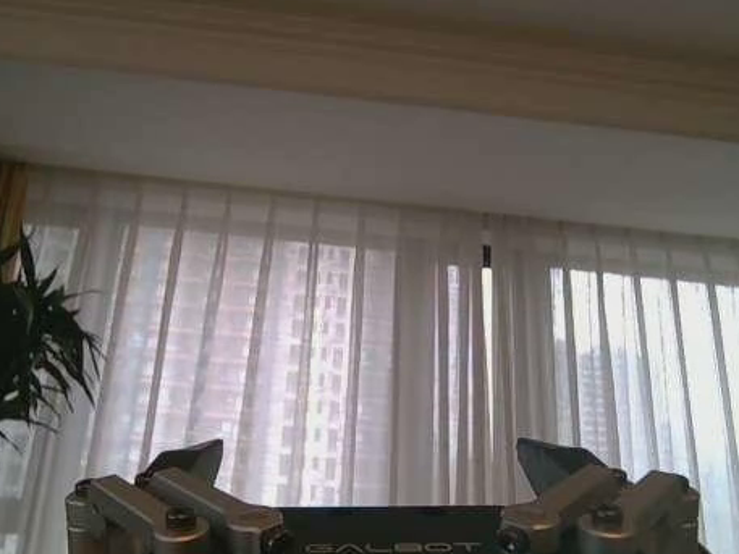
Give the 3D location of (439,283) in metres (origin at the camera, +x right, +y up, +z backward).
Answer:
(0.291, -0.028, -2.708)

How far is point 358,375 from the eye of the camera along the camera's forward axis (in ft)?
8.228

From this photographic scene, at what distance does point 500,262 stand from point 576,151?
2.436 feet

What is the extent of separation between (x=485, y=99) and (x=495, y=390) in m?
1.178

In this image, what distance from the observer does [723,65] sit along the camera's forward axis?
6.861ft

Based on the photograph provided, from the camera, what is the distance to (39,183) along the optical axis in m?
2.560

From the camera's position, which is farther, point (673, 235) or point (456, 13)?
point (673, 235)

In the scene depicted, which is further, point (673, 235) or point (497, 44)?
point (673, 235)

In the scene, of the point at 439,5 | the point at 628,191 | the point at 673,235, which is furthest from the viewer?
the point at 673,235

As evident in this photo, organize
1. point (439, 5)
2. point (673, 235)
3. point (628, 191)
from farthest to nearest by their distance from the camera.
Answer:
1. point (673, 235)
2. point (628, 191)
3. point (439, 5)

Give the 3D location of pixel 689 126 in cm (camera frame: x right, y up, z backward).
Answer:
(100.2, 47.0, -205.9)

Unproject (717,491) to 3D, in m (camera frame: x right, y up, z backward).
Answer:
(1.376, -0.854, -2.541)

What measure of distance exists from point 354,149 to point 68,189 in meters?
1.255

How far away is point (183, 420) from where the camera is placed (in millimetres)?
2342

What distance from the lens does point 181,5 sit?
6.203 feet

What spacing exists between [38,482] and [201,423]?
613mm

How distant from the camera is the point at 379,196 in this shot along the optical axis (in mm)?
2567

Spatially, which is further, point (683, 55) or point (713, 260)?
point (713, 260)

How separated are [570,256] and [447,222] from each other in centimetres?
57.0

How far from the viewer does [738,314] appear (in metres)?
2.873

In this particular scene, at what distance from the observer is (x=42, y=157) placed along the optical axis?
2.371 metres

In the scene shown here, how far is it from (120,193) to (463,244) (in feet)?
4.823

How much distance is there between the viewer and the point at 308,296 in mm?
2594
